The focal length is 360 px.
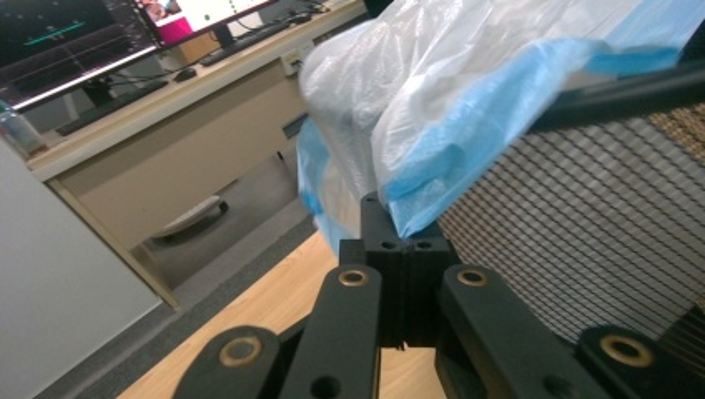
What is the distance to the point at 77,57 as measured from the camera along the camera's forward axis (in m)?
1.38

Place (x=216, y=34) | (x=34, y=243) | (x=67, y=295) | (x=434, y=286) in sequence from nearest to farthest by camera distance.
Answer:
(x=434, y=286), (x=34, y=243), (x=67, y=295), (x=216, y=34)

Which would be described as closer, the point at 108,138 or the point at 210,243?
the point at 108,138

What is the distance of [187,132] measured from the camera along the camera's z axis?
4.409ft

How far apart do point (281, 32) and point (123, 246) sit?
1.08 metres

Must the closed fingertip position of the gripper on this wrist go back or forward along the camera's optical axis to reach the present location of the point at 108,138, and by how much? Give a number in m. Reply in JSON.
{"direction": "forward", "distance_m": 1.061}

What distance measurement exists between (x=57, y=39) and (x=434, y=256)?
1.79m

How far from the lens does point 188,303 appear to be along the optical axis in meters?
1.47

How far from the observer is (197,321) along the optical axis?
1.36 metres

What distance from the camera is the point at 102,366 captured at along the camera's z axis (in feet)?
4.37

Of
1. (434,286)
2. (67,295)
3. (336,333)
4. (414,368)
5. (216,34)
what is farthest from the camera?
(216,34)

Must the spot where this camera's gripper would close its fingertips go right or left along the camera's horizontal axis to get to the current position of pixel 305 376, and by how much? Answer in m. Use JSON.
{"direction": "left", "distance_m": 0.016}

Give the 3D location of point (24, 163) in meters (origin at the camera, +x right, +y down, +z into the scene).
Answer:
(-0.979, -0.106, 1.063)

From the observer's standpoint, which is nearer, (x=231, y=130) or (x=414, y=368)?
(x=414, y=368)

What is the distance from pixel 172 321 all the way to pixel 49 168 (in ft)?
2.27

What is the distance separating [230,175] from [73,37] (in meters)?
0.77

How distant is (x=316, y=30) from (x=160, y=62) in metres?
0.90

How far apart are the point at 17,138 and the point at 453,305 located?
1502 millimetres

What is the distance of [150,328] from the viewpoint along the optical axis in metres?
1.41

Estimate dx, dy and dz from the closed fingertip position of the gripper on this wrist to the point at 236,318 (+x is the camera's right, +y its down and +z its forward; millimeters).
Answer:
(-157, 143, 340)

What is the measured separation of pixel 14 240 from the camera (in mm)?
1093

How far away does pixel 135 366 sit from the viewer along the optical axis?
1.28m

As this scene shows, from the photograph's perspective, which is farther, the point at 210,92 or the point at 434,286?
the point at 210,92

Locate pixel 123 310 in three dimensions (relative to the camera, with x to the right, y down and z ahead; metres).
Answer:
(-0.865, 0.417, 1.347)

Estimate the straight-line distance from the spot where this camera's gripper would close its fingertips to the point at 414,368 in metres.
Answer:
0.26

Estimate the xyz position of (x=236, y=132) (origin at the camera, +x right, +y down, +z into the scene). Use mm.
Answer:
(-475, -273, 1464)

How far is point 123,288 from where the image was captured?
1327mm
